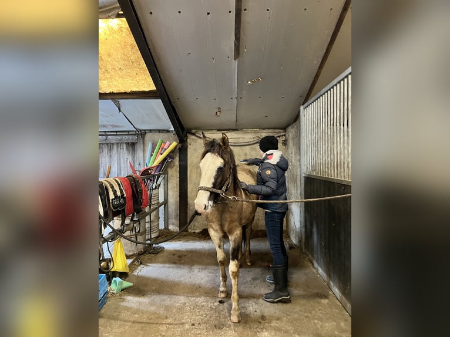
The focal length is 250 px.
Is it the case that the spot at x=122, y=152 is closer to the camera than the person? Format: JSON Answer: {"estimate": false}
Give me the range from the camera to the horse at pixel x=227, y=209. Answer in m. Format: JSON Answer: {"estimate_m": 2.41}
Which is at a greater distance from the camera, the metal bar at pixel x=302, y=172 or the blue plastic object at pixel x=102, y=286? Format: JSON Answer: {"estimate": "metal bar"}
